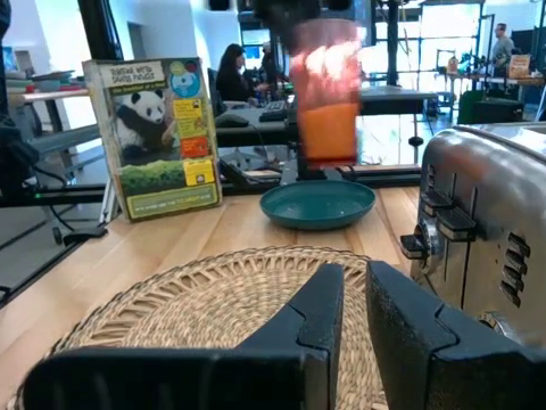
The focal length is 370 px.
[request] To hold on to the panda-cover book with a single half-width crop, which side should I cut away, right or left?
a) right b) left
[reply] a
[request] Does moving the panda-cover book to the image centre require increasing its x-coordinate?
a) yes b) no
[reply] a
